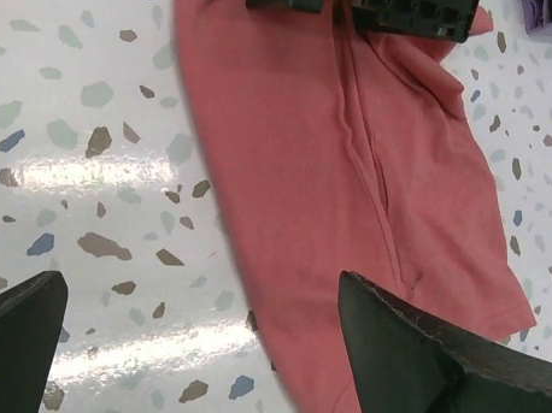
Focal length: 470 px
Which side would I find the cloth at pixel column 347, row 164 on relative to my fingers, left or right? Answer in JSON.
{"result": "right"}
In this picture, how far from the camera is the cloth at pixel column 347, row 164 (cm)? Answer in JSON.
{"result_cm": 33.7}
